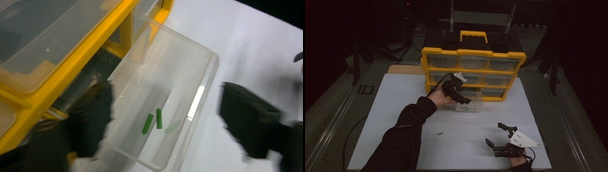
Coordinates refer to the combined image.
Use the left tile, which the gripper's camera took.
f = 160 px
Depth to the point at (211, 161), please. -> 8 inches
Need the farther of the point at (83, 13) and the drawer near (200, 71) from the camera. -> the drawer near (200, 71)
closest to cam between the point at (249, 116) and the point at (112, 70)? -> the point at (249, 116)
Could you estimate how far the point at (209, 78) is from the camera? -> 5 inches
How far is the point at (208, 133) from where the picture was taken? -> 9 inches
